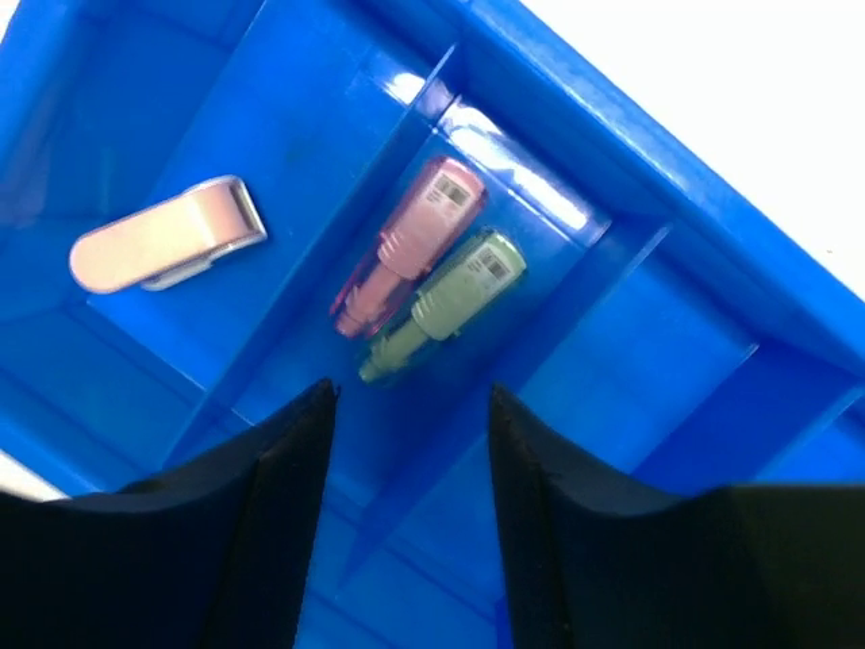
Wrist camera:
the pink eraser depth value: 184 mm.
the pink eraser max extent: 68 mm.
